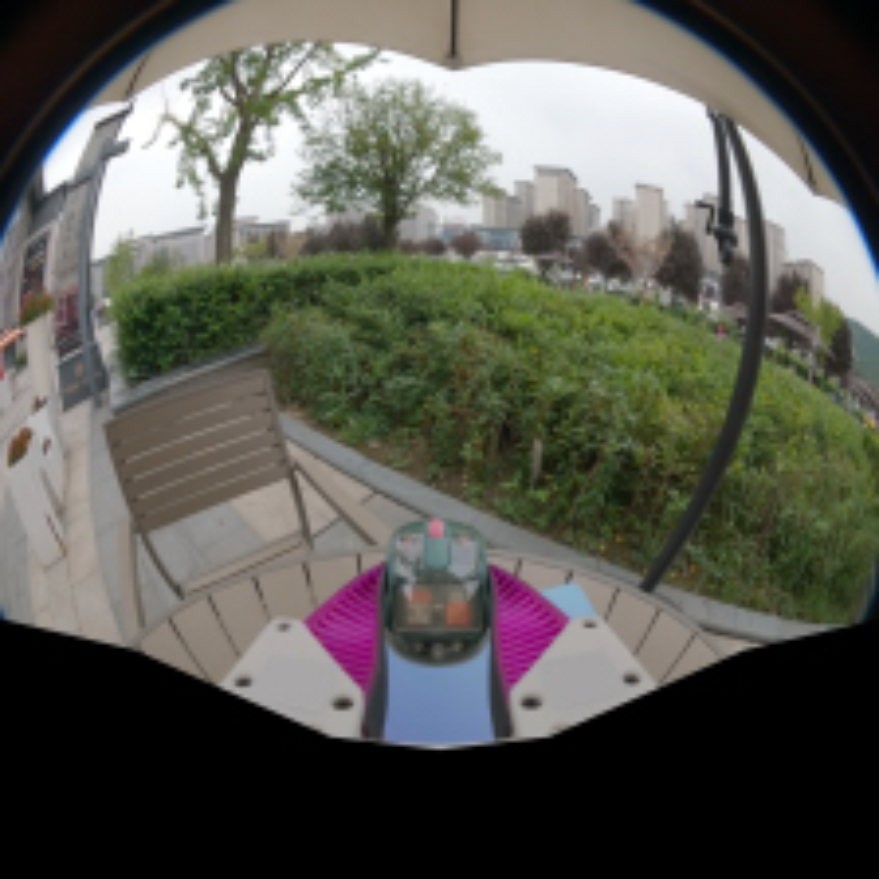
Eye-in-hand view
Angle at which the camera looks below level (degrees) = 29 deg
